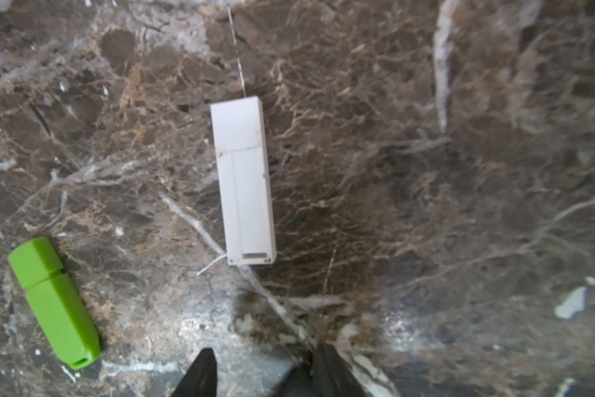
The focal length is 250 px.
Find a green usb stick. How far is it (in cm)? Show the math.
Pixel: (52, 296)
Opposite edges: (24, 242), (88, 365)
Span in the image = sqrt((88 - 24)^2 + (365 - 242)^2) = 139 px
Actual span: about 6.1 cm
Distance from the camera = focal length * actual span / span in the image = 250 * 6.1 / 139 = 11.0 cm
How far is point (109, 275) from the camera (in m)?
0.12
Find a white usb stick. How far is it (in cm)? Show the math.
Pixel: (238, 126)
Opposite edges: (219, 184), (269, 179)
Span in the image = sqrt((269 - 219)^2 + (184 - 179)^2) = 50 px
Actual span: about 1.9 cm
Distance from the camera = focal length * actual span / span in the image = 250 * 1.9 / 50 = 9.5 cm
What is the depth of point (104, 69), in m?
0.10
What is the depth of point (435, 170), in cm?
8.6
